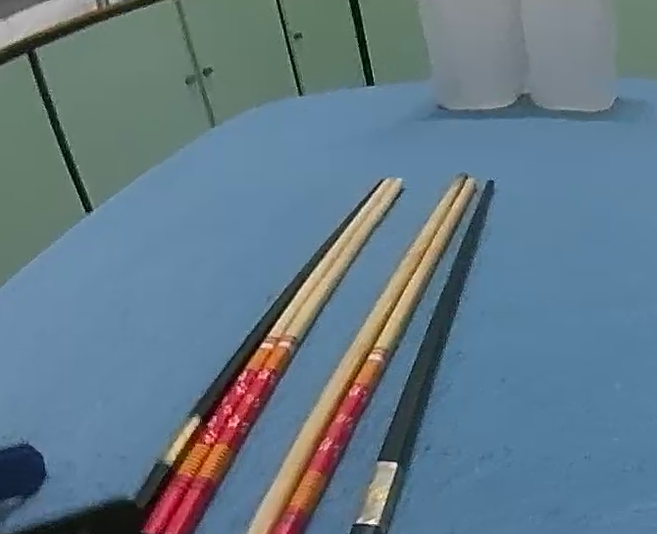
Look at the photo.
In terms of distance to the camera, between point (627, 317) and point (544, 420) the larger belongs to point (627, 317).
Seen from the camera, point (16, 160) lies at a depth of 55 inches.
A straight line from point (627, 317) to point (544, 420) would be 2 inches long.
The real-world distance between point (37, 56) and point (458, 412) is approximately 63 inches.
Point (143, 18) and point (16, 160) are 22 inches apart.
